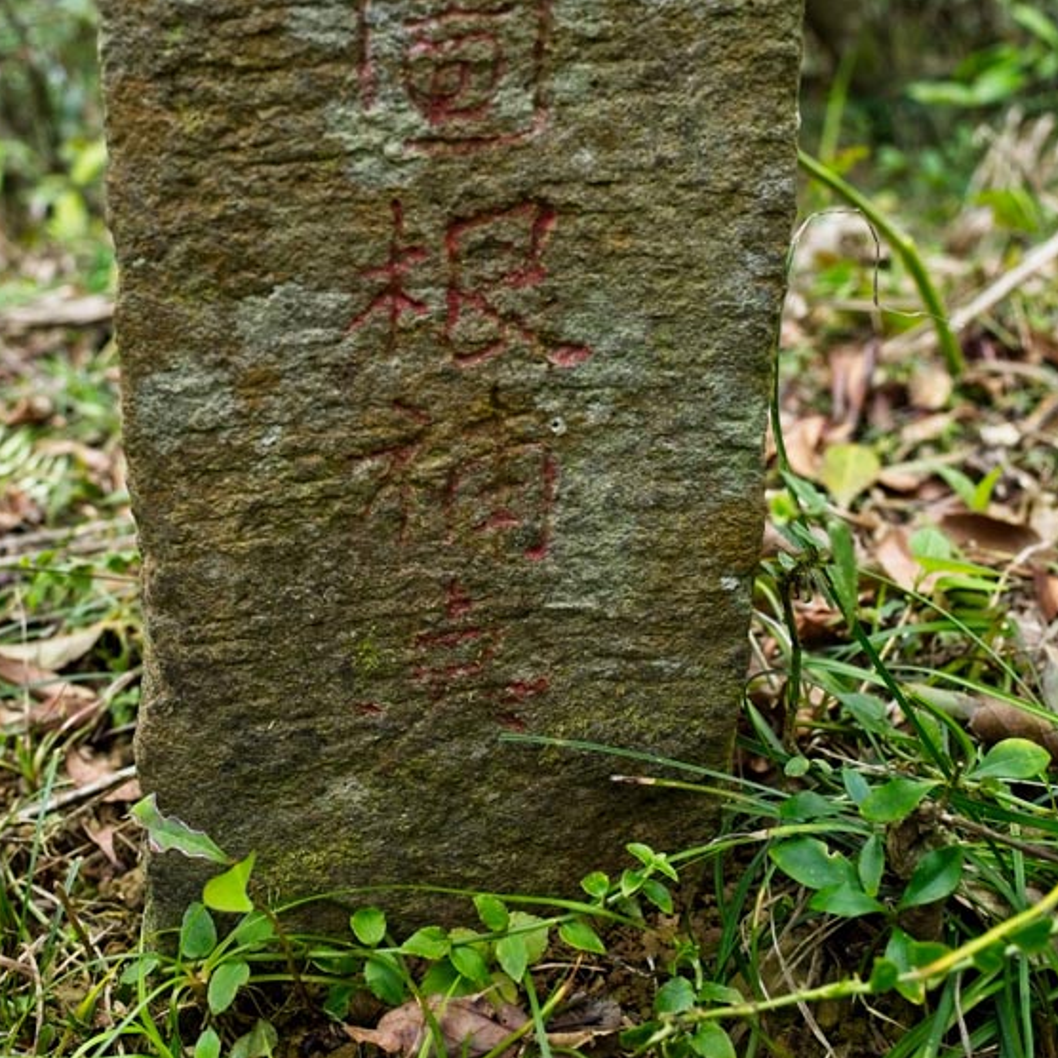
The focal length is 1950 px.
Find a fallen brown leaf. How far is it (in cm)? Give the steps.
Position in the image: (448, 1020)
Opposite edges: (345, 1030), (526, 1020)
Size in pixels = √((526 - 345)² + (1030 - 1020)²) = 181 px
True size ≈ 3.8 cm
Distance from the camera = focal length · true size / size in pixels = 1950 · 3.8 / 181 = 40.9 cm
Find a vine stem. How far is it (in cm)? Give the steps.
Position in the image: (901, 252)
Opposite edges: (805, 151), (963, 370)
Size in pixels = √((963 - 805)² + (370 - 151)²) = 270 px
True size ≈ 8.3 cm
Distance from the camera = focal length · true size / size in pixels = 1950 · 8.3 / 270 = 59.9 cm
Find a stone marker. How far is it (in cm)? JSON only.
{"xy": [446, 339], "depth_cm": 40.7}
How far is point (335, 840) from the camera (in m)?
0.43
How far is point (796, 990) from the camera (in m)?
0.42
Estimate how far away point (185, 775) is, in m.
0.42
